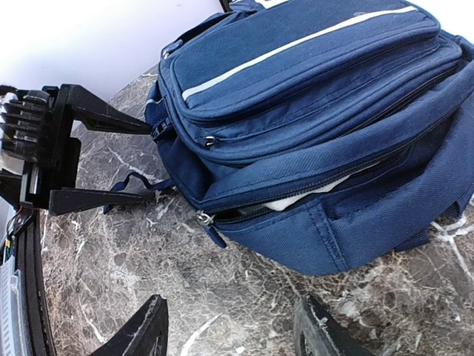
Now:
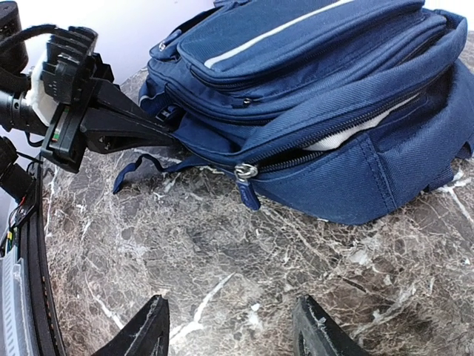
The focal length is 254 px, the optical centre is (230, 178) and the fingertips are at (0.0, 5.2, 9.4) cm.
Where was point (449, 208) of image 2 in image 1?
[447, 260]
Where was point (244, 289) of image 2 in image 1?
[230, 331]
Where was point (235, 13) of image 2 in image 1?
[234, 28]
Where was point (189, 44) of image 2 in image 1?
[181, 62]
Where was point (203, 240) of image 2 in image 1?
[192, 276]
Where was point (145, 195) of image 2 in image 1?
[138, 220]
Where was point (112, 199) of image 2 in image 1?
[106, 220]
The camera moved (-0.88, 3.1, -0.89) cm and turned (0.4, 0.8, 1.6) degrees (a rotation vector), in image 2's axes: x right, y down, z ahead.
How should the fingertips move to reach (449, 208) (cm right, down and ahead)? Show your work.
Match in image 1: (447, 260)
Lens distortion: too large to triangulate
Estimated depth ≈ 13.4 cm
Right of the camera ≈ 15.8 cm
Down from the camera ≈ 2.2 cm
From the fingertips = (right, down, depth) - fingertips = (15.8, 2.2, 13.4) - (0.0, 5.2, 9.4) = (15.8, -3.0, 4.0) cm
Is that point where the fingertips would close? no
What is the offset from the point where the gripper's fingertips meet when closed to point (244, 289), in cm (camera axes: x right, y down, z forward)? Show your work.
Match in image 1: (230, 331)
Lens distortion: too large to triangulate
Estimated depth ≈ 16.2 cm
Right of the camera ≈ 1.0 cm
Down from the camera ≈ 7.5 cm
From the fingertips = (right, down, depth) - fingertips = (1.0, 7.5, 16.2) - (0.0, 5.2, 9.4) = (1.0, 2.3, 6.8) cm
Is that point where the fingertips would close? no
